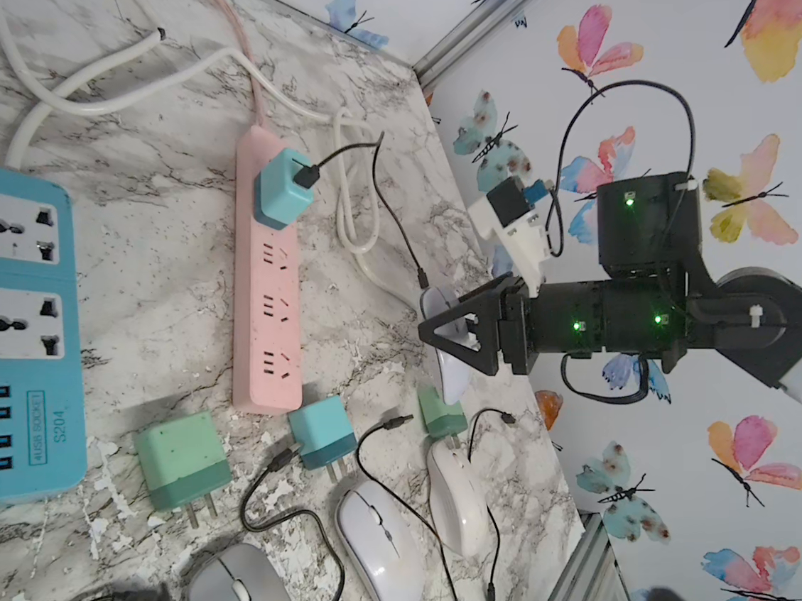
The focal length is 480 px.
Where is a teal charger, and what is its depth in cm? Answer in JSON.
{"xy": [285, 199], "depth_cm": 35.2}
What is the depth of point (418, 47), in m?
0.755
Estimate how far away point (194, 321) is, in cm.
34.0
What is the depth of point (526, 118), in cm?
73.8
